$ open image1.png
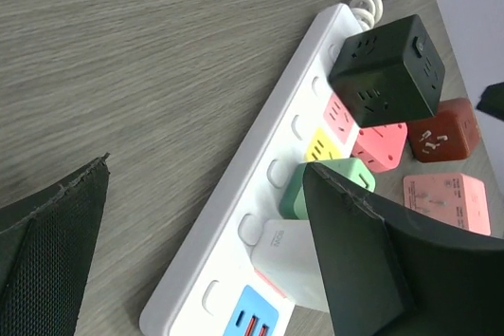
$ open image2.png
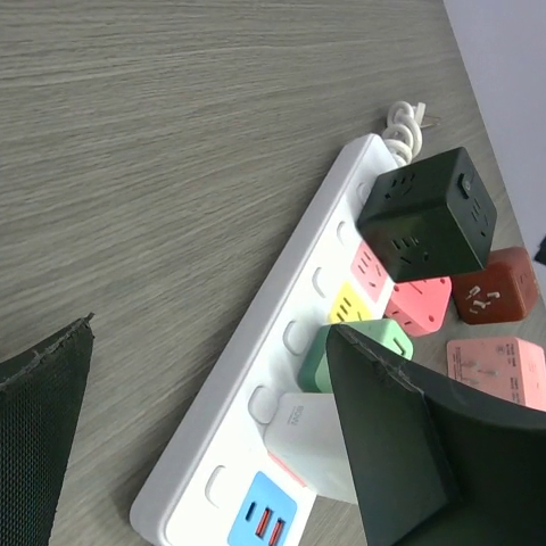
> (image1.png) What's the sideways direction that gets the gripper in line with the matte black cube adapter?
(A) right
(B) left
(A)
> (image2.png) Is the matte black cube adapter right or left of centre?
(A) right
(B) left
(A)
